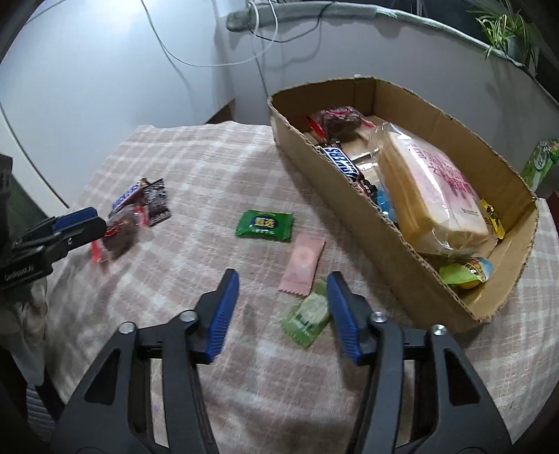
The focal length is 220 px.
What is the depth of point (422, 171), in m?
0.121
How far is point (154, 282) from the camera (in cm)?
15.6
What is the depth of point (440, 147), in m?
0.186
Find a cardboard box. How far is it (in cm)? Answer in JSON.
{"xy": [429, 301], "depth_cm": 8.7}
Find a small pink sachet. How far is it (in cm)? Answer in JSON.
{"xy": [297, 278], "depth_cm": 14.7}
